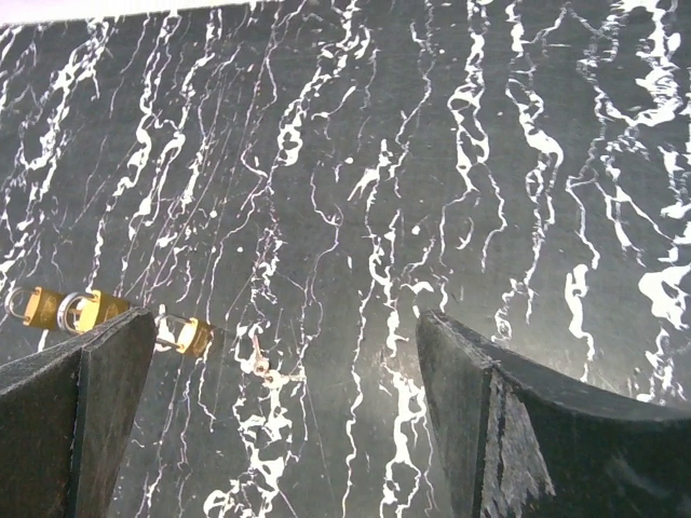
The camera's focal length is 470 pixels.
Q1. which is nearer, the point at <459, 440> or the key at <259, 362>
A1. point at <459, 440>

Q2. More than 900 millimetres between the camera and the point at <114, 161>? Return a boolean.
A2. False

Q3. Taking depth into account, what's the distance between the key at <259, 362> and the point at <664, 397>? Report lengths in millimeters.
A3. 283

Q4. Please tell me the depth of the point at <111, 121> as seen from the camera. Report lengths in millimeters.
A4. 506

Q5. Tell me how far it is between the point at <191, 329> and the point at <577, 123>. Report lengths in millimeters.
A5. 350

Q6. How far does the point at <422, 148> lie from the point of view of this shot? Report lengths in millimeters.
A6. 409

